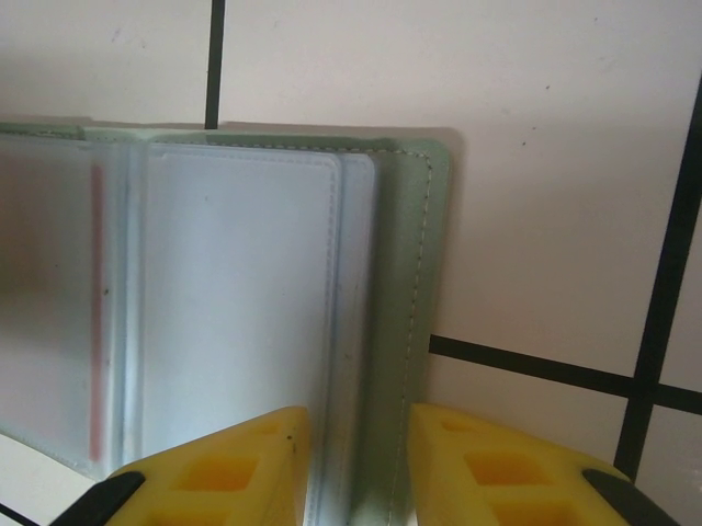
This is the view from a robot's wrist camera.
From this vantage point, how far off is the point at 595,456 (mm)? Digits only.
81

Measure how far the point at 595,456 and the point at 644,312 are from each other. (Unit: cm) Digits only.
2.9

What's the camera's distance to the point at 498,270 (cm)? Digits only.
8.4

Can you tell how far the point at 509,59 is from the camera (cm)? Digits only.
7.9

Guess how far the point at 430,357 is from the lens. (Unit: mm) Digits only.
91

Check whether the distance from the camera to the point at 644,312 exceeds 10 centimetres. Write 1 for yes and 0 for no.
0

